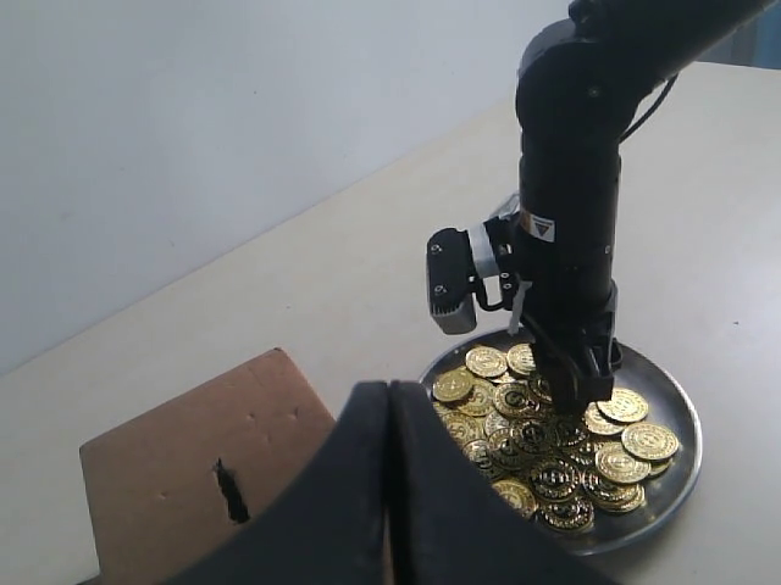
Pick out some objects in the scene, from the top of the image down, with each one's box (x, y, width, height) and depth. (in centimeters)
- gold coin: [506, 344, 30, 33], 47.0 cm
- gold coin: [465, 346, 43, 32], 48.2 cm
- gold coin: [433, 369, 40, 33], 46.7 cm
- gold coin: [456, 379, 38, 38], 45.2 cm
- gold coin: [493, 383, 44, 35], 43.4 cm
- gold coin: [597, 388, 52, 35], 41.6 cm
- gold coin: [583, 403, 42, 33], 41.1 cm
- gold coin: [483, 411, 27, 25], 43.2 cm
- gold coin: [550, 416, 38, 31], 40.6 cm
- gold coin: [511, 417, 42, 39], 40.6 cm
- gold coin: [621, 423, 59, 38], 39.5 cm
- gold coin: [488, 428, 40, 42], 40.8 cm
- gold coin: [596, 444, 54, 40], 38.5 cm
- gold coin: [530, 458, 50, 44], 38.1 cm
- gold coin: [594, 484, 52, 30], 37.1 cm
- gold coin: [538, 496, 56, 37], 36.5 cm

